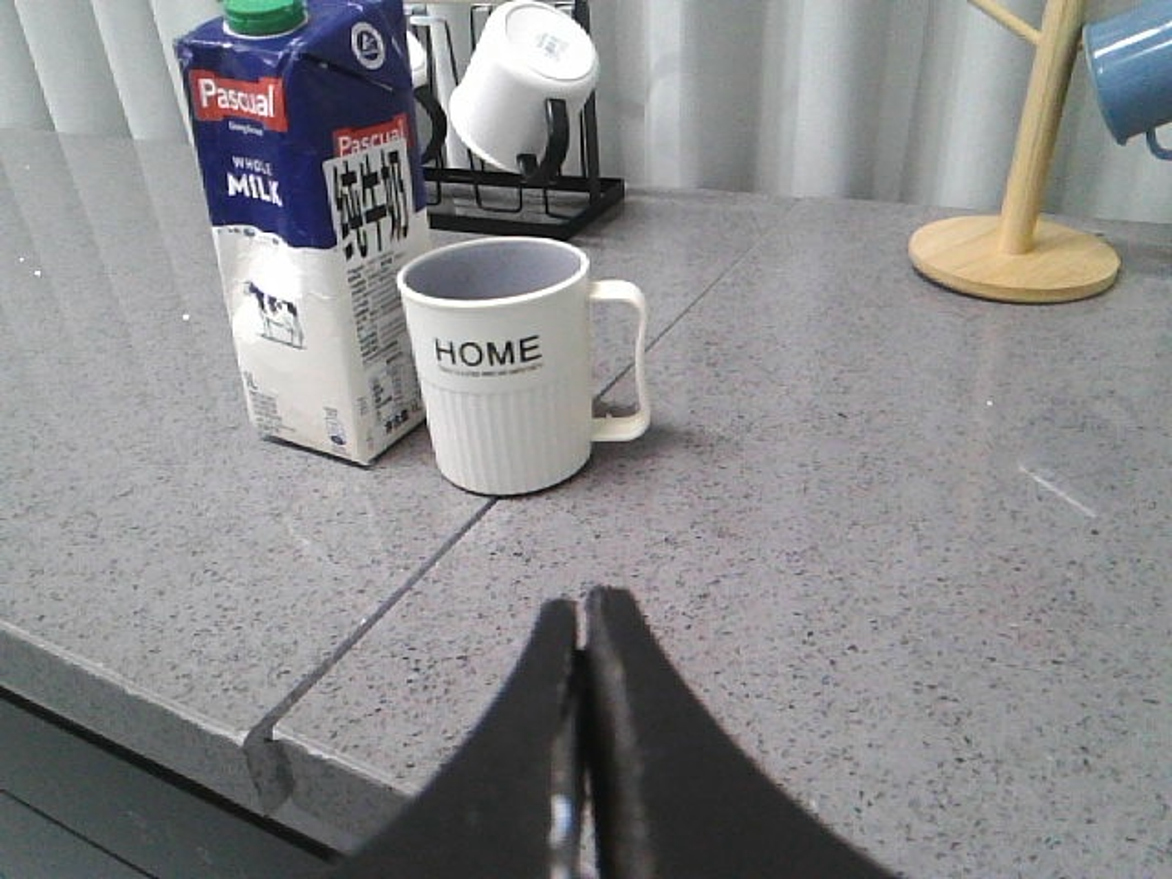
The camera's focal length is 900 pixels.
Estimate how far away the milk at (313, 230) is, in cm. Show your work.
Physical size: about 9.4 cm
Opposite edges: (214, 242), (427, 218)
Size in pixels = sqrt((427 - 214)^2 + (242 - 218)^2) = 214 px
Distance = focal length * physical size / size in pixels = 900 * 9.4 / 214 = 39.5 cm
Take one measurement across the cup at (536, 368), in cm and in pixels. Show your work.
Physical size: about 11.5 cm
Opposite edges: (509, 239), (561, 483)
Size in pixels = sqrt((561 - 509)^2 + (483 - 239)^2) = 249 px
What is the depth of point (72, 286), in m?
0.67
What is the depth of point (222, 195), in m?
0.39
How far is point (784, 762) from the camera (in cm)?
27.7
